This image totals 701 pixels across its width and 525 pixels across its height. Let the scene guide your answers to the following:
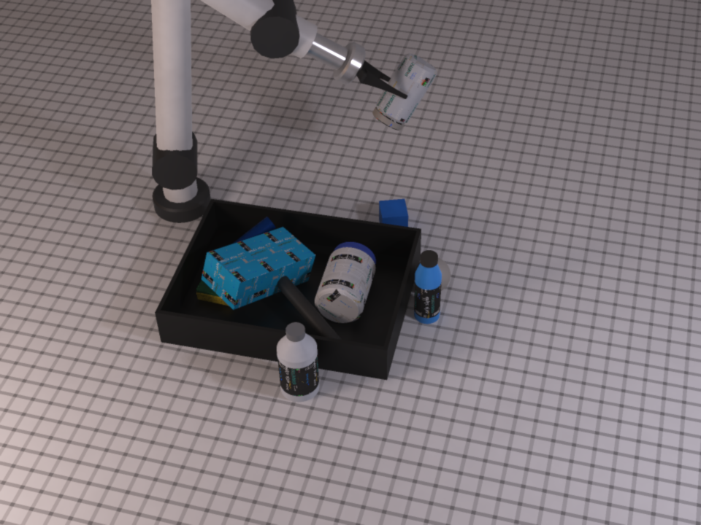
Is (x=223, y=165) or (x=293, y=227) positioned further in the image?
(x=223, y=165)

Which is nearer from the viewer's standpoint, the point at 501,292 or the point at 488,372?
the point at 488,372

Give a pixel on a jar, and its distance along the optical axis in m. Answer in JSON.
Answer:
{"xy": [408, 84], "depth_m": 1.997}

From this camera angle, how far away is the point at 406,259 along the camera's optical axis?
2042 mm

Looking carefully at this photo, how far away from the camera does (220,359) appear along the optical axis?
6.162 ft

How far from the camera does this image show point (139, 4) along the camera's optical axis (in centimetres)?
271.8

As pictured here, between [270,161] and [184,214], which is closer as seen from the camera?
[184,214]

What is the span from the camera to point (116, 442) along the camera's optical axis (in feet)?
5.767

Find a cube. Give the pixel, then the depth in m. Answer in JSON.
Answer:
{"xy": [393, 212], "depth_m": 2.067}

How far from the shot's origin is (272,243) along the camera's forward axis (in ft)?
6.453

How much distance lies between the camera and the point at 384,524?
1.638m

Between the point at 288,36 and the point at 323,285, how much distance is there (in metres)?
0.435

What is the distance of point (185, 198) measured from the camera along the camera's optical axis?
2119 mm

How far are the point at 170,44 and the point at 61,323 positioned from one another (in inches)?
20.66

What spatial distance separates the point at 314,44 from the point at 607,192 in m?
0.660

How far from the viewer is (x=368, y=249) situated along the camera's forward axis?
6.429ft

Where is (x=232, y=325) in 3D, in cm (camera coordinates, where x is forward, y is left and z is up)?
(183.4, 19.6, -10.5)

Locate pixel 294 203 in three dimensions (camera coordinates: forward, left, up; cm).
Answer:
(216.6, 11.0, 11.5)

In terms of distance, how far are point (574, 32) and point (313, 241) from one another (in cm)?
93.2
